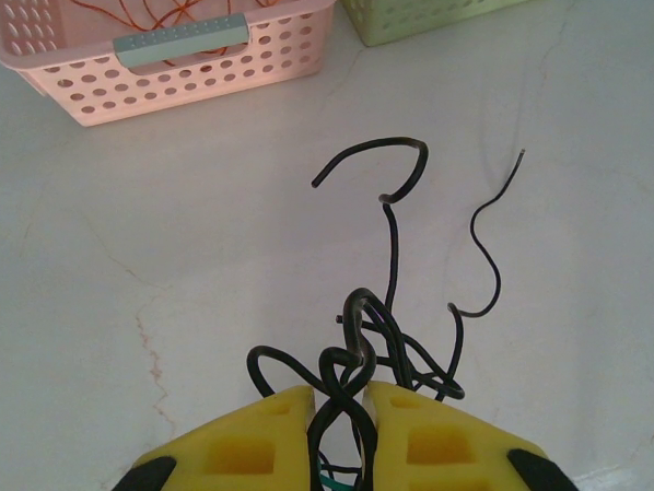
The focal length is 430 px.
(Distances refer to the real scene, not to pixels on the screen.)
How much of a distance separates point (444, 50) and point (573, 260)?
0.202 metres

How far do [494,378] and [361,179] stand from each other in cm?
17.0

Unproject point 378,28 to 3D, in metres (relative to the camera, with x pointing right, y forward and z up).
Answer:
(0.041, 0.341, 0.173)

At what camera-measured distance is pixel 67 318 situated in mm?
290

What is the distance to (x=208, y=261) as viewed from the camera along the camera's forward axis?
11.99 inches

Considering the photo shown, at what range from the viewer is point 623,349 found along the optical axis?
0.975 feet

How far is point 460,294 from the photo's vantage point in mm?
304

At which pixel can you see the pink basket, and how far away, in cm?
(83, 78), 27.6 cm

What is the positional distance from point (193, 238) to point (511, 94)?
280mm

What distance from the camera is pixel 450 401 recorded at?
0.285 metres

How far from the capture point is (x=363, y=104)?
1.133ft

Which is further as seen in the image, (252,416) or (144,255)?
(144,255)

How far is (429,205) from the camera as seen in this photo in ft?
1.058

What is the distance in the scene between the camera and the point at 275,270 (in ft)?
0.999

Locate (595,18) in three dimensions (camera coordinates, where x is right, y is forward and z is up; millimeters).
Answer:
(241, 379, 204)

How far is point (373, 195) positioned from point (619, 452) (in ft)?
0.789

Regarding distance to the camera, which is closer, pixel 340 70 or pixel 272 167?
pixel 272 167

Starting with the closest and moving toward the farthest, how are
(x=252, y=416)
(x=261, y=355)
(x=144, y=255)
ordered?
(x=252, y=416), (x=261, y=355), (x=144, y=255)
